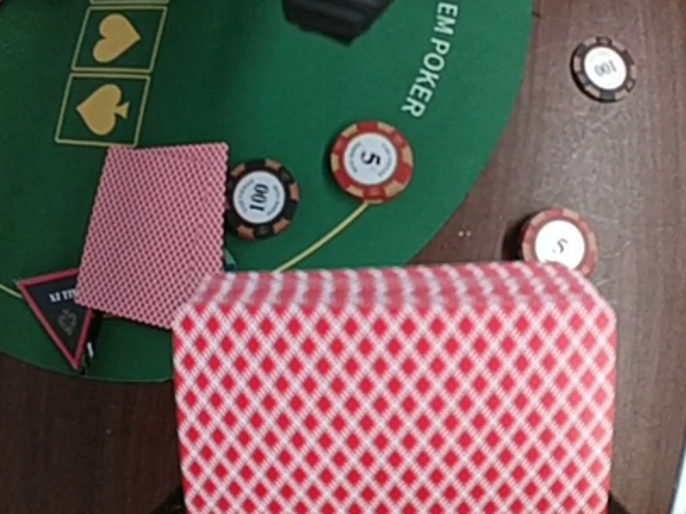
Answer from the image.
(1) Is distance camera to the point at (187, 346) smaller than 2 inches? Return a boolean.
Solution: False
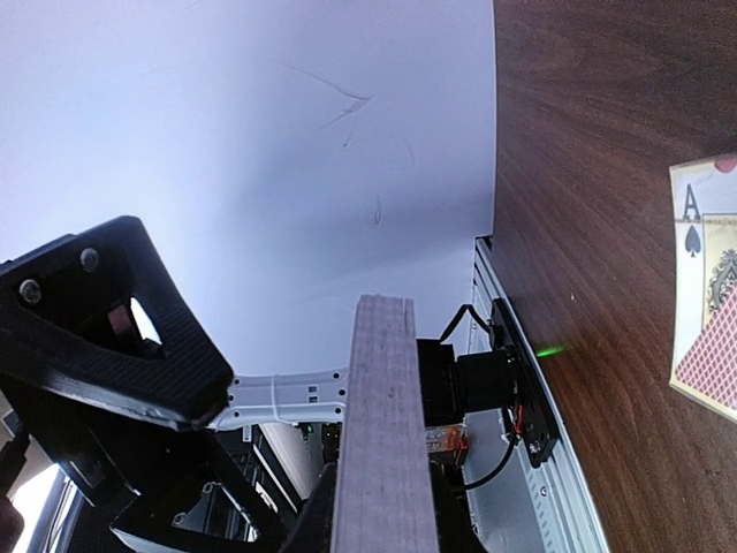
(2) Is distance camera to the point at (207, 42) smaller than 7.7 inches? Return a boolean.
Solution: False
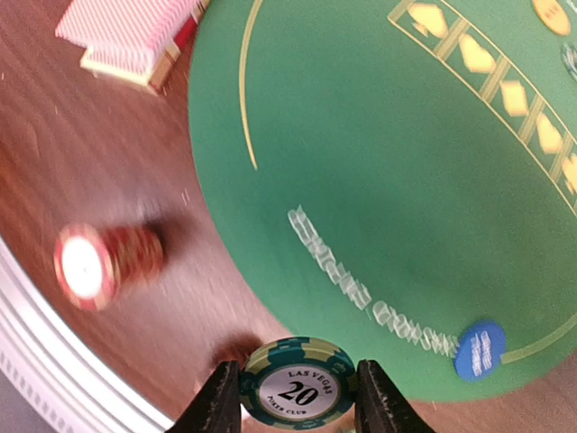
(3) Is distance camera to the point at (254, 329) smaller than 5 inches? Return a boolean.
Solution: False
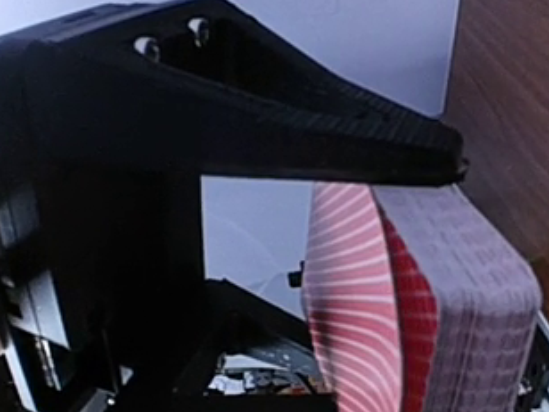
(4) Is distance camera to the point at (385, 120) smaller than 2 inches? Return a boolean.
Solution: False
